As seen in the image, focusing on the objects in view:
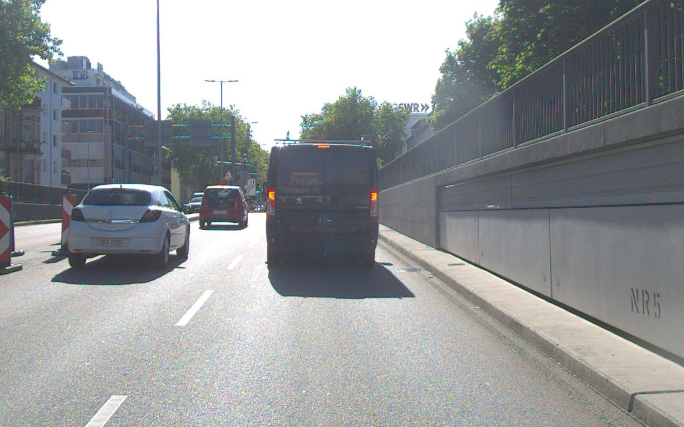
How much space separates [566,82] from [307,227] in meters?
5.81

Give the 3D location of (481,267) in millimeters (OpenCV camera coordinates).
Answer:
(2282, 832, 13730)

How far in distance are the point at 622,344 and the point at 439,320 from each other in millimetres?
2549

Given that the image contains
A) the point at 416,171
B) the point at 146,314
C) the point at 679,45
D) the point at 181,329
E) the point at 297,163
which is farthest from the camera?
the point at 416,171

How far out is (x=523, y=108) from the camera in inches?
471

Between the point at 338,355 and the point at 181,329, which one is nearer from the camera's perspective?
the point at 338,355

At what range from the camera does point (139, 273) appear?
46.0ft

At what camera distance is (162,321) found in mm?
9223

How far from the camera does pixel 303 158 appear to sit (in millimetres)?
14408

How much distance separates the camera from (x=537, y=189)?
34.6 feet

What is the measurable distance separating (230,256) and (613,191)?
10927mm

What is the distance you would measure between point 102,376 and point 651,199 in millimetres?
4737

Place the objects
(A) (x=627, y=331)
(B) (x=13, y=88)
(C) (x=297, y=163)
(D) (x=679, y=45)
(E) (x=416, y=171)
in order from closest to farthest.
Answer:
(D) (x=679, y=45)
(A) (x=627, y=331)
(C) (x=297, y=163)
(E) (x=416, y=171)
(B) (x=13, y=88)

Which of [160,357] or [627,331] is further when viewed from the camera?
[627,331]

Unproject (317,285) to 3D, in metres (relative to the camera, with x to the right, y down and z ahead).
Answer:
(-0.37, 1.03, 12.66)

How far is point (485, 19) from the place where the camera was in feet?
195

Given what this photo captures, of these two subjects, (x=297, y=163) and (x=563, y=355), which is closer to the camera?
(x=563, y=355)

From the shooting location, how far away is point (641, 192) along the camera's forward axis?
7.32m

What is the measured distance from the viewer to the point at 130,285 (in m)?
12.4

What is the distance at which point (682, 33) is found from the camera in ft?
23.0

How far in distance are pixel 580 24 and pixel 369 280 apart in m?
16.6

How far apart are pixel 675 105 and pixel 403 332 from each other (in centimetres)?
361

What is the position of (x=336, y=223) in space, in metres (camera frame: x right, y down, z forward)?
(-0.10, 0.16, 14.52)
